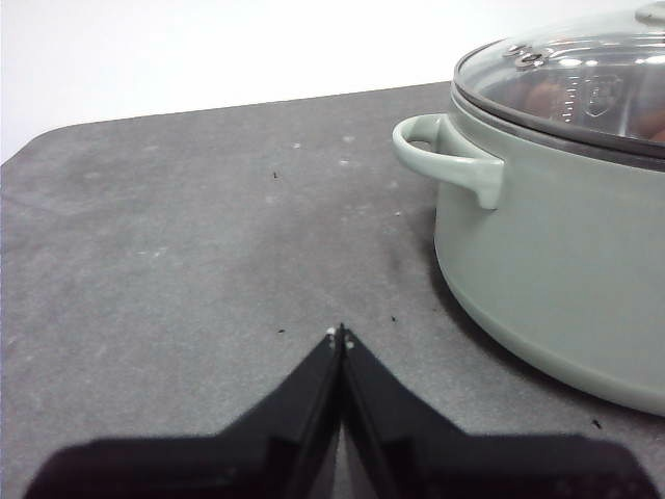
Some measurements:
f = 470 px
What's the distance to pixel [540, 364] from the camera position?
Somewhere near 24.3 centimetres.

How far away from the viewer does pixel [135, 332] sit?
It's 31.6 centimetres away.

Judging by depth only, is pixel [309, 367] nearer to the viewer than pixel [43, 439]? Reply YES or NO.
YES

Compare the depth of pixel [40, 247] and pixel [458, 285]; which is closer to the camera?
Closer: pixel [458, 285]

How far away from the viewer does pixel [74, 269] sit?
Its depth is about 38.4 centimetres.

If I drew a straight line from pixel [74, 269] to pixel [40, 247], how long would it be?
Somewhere around 6.3 centimetres.

